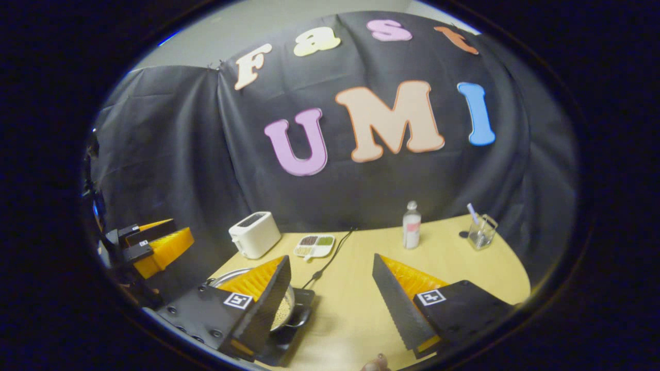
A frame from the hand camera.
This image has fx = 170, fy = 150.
> quick check: the spot at [262, 247] or the counter at [361, 304] closer to cam?
(A) the spot at [262, 247] (B) the counter at [361, 304]
(B)
> Distance of the spot at [444, 141] from the lens?
(A) 495 mm (B) 302 mm
(A)
> Which one's nearer, the spot at [302, 312] or the spot at [263, 74]?
(A) the spot at [302, 312] (B) the spot at [263, 74]
(A)
> what depth is the spot at [242, 290] at
(A) 36 mm (B) 53 mm (C) 78 mm
(C)
> More than 400 mm between the camera and the spot at [243, 106]?
(A) No (B) Yes
(B)
> What depth would a depth sensor at the camera report for the spot at [255, 248]?
(A) 253 mm (B) 531 mm
(B)
